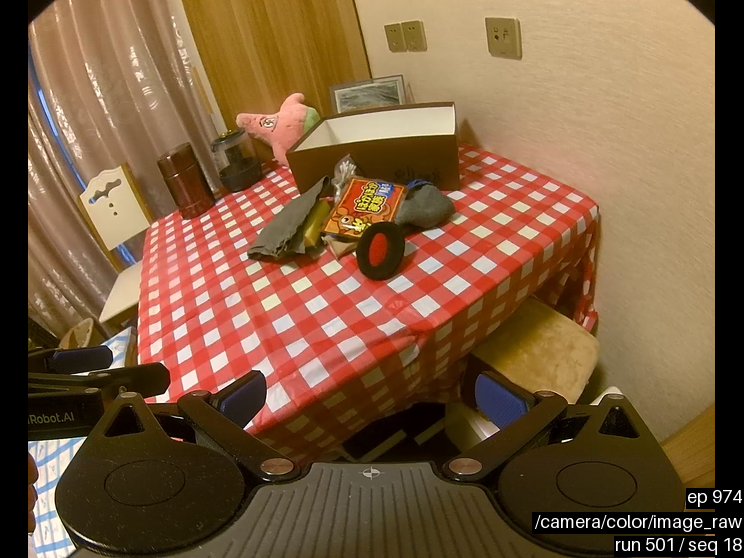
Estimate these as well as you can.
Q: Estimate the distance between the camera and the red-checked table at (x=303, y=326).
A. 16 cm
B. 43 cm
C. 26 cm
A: B
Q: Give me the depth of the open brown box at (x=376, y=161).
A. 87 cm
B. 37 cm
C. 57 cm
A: C
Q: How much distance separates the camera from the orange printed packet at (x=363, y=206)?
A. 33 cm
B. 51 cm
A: B
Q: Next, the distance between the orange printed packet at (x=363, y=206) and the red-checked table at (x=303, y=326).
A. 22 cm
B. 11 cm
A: A
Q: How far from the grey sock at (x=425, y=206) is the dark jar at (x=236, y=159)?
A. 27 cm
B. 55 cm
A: B
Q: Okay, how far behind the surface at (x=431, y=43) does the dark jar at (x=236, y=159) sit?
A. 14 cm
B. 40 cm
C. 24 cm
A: A
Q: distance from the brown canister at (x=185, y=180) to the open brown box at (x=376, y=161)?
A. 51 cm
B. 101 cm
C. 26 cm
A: A
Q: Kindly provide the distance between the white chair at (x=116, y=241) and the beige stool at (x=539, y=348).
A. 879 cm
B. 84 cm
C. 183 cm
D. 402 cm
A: C
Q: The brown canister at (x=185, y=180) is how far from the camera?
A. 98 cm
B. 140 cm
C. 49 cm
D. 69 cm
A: D
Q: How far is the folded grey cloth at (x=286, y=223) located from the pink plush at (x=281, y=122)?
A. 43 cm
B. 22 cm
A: A
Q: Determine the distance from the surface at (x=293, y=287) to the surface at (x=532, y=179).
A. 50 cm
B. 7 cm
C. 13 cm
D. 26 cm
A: A
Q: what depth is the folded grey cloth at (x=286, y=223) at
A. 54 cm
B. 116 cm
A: A
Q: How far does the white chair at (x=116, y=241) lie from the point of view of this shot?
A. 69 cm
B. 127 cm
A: B
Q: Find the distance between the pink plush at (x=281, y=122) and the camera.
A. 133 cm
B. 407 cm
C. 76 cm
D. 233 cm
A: C
